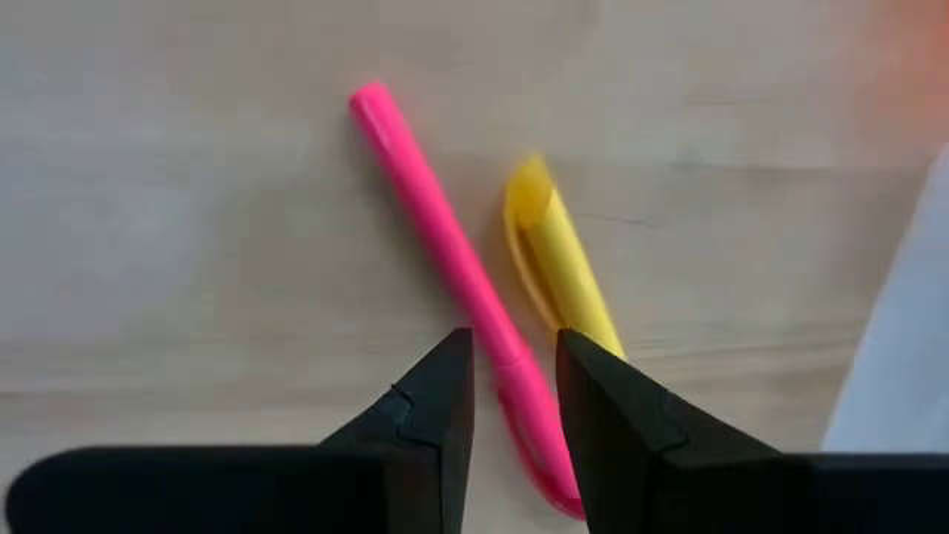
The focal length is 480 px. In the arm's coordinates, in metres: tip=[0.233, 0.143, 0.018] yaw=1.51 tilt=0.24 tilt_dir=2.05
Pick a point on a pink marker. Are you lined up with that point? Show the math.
Pink marker: at (445, 258)
Spot straight below the gripper: (499, 326)
Offset right in the picture ≈ -0.014 m
Offset up in the picture ≈ 0.019 m
Picture right, in the arm's axes = (cos(yaw), sin(yaw)) = (cos(1.51), sin(1.51)) = (0.061, 0.998)
Picture up, in the arm's axes = (-sin(yaw), cos(yaw)) = (-0.998, 0.061)
Move = offset right · picture right + offset up · picture up = -0.014 · (0.061, 0.998) + 0.019 · (-0.998, 0.061) = (-0.020, -0.013) m
Target = tip + move = (0.233, 0.143) + (-0.020, -0.013) = (0.213, 0.130) m
Distance to move = √((-0.020)² + (-0.013)²) = 0.024 m
Lined up (within 0.02 m)? 0.024 ≥ 0.02, so no
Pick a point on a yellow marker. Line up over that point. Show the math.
Yellow marker: at (561, 267)
Spot straight below the gripper: (499, 326)
Offset right in the picture ≈ 0.016 m
Offset up in the picture ≈ 0.016 m
Picture right, in the arm's axes = (cos(yaw), sin(yaw)) = (cos(1.51), sin(1.51)) = (0.061, 0.998)
Picture up, in the arm's axes = (-sin(yaw), cos(yaw)) = (-0.998, 0.061)
Move = offset right · picture right + offset up · picture up = 0.016 · (0.061, 0.998) + 0.016 · (-0.998, 0.061) = (-0.015, 0.017) m
Target = tip + move = (0.233, 0.143) + (-0.015, 0.017) = (0.218, 0.160) m
Distance to move = √((-0.015)² + 0.017²) = 0.023 m
Lined up before the move (within 0.02 m)? 0.023 ≥ 0.02, so no
